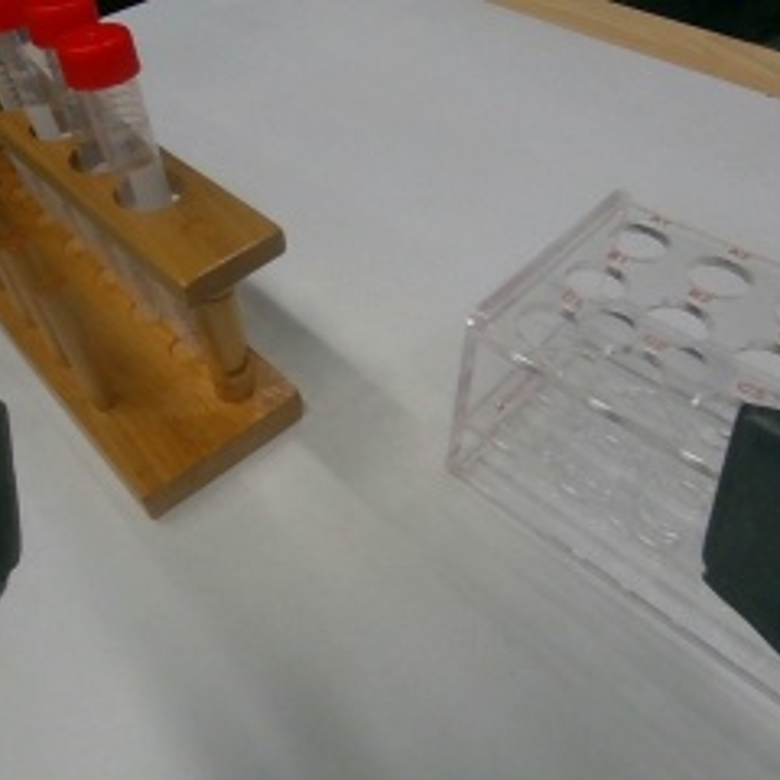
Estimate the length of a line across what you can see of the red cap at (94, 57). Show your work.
Physical size ≈ 2.0 cm
Edges: (63, 66), (135, 46)
Apparent size = √((135 - 63)² + (66 - 46)²) = 75 px
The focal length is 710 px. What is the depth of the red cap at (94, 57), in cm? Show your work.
Depth = focal length · physical size / apparent size = 710 · 2.0 / 75 = 18.9 cm
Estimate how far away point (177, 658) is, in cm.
21.0
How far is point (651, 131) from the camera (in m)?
0.370
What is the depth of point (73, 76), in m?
0.186
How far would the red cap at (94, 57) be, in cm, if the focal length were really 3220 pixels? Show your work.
Depth = focal length · physical size / apparent size = 3220 · 2.0 / 75 = 85.9 cm
